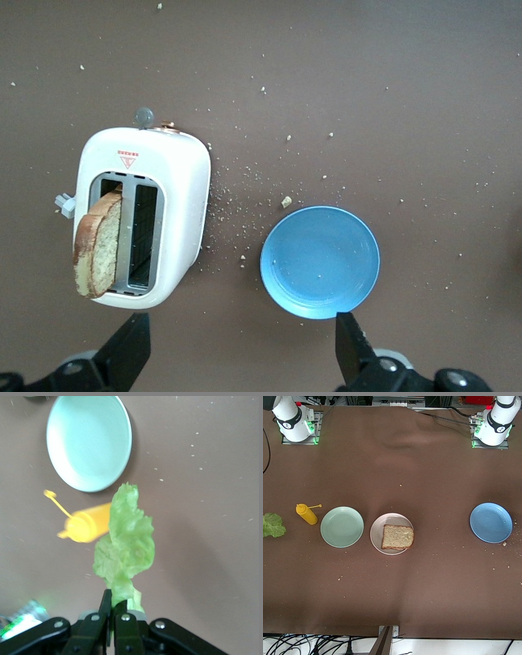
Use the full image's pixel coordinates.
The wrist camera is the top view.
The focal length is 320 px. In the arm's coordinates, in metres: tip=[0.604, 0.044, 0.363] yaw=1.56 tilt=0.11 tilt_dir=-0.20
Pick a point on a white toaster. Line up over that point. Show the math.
White toaster: pixel (175, 188)
Spot straight below the gripper: (261, 193)
Offset right in the image ≈ -0.094 m
Offset up in the image ≈ 0.037 m
Image right, in the arm's axes = (cos(yaw), sin(yaw)) = (cos(1.56), sin(1.56)) = (0.011, 1.000)
Image up, in the arm's axes = (-sin(yaw), cos(yaw)) = (-1.000, 0.011)
Move = offset right × image right + offset up × image up = -0.094 × (0.011, 1.000) + 0.037 × (-1.000, 0.011) = (-0.038, -0.094) m
Target = tip + move = (0.604, 0.044) + (-0.038, -0.094) = (0.566, -0.050) m
Distance to move = √((-0.038)² + (-0.094)²) = 0.101 m
Lined up before moving (within 0.02 m)? 0.101 ≥ 0.02, so no
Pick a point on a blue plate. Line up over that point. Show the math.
Blue plate: pixel (319, 261)
Spot straight below the gripper: (261, 193)
Offset right in the image ≈ 0.097 m
Offset up in the image ≈ -0.118 m
Image right, in the arm's axes = (cos(yaw), sin(yaw)) = (cos(1.56), sin(1.56)) = (0.011, 1.000)
Image up, in the arm's axes = (-sin(yaw), cos(yaw)) = (-1.000, 0.011)
Move = offset right × image right + offset up × image up = 0.097 × (0.011, 1.000) + (-0.118) × (-1.000, 0.011) = (0.119, 0.096) m
Target = tip + move = (0.604, 0.044) + (0.119, 0.096) = (0.723, 0.140) m
Distance to move = √(0.119² + 0.096²) = 0.153 m
Lined up before moving (within 0.02 m)? 0.153 ≥ 0.02, so no
